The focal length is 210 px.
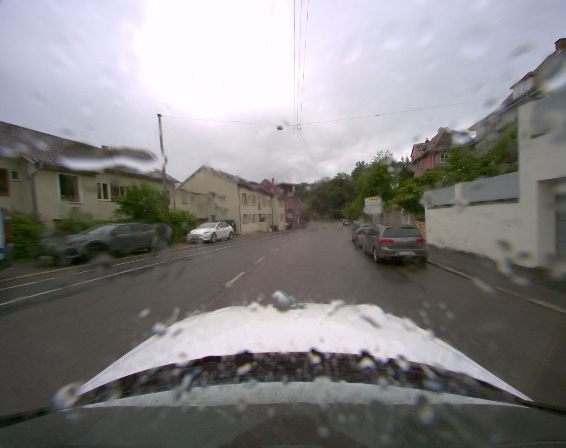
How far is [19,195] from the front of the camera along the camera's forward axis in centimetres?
1193

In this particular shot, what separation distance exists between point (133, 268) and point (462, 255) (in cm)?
1172

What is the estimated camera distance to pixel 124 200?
1259cm

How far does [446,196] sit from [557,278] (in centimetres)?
604

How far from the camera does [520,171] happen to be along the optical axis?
6313 mm

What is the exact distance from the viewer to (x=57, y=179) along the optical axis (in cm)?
1259

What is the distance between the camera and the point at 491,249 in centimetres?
751

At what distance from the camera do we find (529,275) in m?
5.18

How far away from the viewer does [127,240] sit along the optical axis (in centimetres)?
912

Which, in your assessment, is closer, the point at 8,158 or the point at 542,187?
the point at 542,187

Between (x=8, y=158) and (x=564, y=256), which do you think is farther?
(x=8, y=158)

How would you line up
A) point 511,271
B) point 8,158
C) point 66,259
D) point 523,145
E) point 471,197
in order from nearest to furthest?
point 511,271 < point 523,145 < point 66,259 < point 471,197 < point 8,158

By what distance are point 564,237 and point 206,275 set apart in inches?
387

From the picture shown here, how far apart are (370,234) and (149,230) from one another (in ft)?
34.4

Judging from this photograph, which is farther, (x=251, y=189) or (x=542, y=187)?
(x=251, y=189)

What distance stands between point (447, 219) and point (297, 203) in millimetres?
58422

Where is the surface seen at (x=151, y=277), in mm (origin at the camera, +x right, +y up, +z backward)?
(-3805, -1514, -5968)

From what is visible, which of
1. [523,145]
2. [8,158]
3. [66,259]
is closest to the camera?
[523,145]

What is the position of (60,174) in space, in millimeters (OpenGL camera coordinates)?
(-13728, 2905, -12835)

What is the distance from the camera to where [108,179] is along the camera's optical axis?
1654cm

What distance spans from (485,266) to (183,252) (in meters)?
12.2

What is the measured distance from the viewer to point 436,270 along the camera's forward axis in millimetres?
6480

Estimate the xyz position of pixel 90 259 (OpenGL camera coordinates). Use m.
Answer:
(-7.14, -1.32, -7.68)
